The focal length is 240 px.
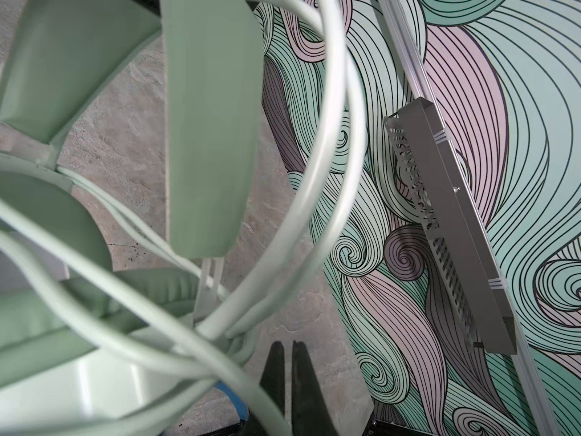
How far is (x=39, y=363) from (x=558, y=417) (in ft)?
2.559

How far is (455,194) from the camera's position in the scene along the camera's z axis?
1.232 ft

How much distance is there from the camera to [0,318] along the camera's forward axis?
0.197 ft

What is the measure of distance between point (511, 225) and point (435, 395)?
17.14 inches

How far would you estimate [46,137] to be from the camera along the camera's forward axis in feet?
0.419

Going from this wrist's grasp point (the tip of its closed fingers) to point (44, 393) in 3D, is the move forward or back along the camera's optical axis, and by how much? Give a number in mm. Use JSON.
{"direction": "back", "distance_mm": 35}

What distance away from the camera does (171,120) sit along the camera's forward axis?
0.060m

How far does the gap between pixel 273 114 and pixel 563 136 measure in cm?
62.2

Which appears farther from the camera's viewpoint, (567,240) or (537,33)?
(567,240)

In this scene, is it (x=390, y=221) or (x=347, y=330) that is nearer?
(x=390, y=221)

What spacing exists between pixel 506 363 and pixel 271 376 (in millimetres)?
675

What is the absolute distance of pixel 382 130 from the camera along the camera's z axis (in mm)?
573

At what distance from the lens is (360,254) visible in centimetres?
67.6

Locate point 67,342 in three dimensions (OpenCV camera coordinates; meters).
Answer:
(-0.057, 0.029, 0.062)

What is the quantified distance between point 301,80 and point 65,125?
0.631 meters

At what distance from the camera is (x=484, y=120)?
457 millimetres

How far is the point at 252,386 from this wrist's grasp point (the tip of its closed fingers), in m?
0.029

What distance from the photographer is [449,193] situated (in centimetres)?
38.0

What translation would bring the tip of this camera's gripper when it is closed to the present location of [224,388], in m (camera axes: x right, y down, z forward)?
(-0.096, 0.189, 0.274)

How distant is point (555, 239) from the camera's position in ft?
1.421

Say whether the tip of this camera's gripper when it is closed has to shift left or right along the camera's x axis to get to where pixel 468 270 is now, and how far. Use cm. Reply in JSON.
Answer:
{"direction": "right", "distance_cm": 27.8}

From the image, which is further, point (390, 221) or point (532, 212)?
point (390, 221)

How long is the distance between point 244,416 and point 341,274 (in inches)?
27.09

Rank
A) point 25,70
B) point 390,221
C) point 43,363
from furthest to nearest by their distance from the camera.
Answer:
point 390,221 > point 25,70 > point 43,363

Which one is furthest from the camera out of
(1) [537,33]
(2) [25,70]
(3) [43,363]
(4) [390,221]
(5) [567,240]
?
(4) [390,221]

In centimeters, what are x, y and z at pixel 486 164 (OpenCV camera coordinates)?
(37.1, -9.5, 47.0)

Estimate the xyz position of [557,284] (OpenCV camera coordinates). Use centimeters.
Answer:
(47.5, 11.1, 44.4)
